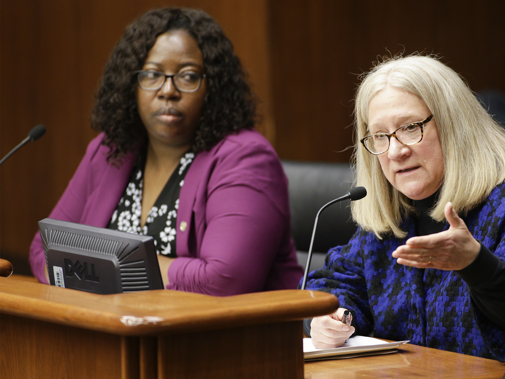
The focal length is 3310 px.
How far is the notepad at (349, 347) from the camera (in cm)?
521.2
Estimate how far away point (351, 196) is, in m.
5.301
